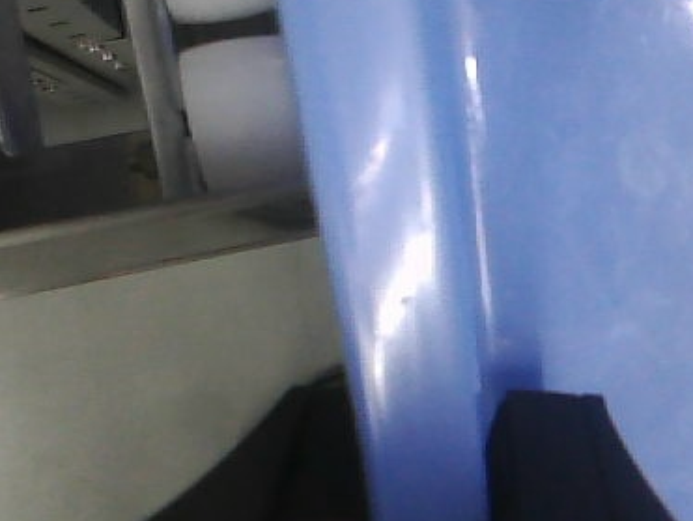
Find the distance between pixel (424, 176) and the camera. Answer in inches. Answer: 3.6
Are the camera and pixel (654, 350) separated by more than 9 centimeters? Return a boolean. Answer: true
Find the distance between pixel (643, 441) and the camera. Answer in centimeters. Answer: 14.9
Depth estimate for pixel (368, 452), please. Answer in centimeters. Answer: 9.5
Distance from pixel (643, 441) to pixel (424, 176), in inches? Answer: 3.2
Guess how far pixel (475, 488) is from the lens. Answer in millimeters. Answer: 97
